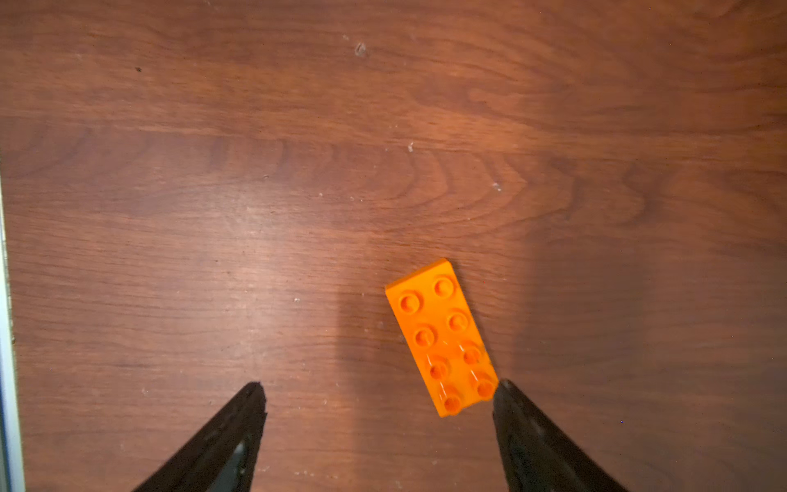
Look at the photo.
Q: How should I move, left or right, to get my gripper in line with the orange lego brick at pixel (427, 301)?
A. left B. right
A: B
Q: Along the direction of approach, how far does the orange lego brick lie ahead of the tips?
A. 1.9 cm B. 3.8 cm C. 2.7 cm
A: B
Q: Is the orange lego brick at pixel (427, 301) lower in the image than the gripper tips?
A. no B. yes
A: A
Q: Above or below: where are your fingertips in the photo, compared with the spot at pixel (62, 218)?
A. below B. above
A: A
